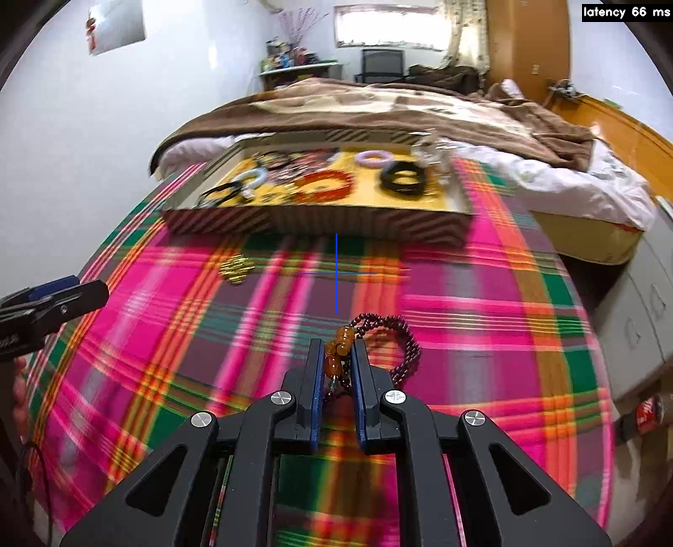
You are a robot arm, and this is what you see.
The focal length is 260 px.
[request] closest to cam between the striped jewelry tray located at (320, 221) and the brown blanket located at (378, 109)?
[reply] the striped jewelry tray
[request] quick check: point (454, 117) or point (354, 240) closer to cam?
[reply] point (354, 240)
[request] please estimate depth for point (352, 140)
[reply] about 0.360 metres
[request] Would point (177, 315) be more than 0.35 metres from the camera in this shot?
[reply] no
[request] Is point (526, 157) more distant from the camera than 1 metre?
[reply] no
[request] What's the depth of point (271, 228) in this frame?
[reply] about 0.230 metres
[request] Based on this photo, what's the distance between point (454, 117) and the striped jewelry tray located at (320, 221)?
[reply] about 0.962 metres
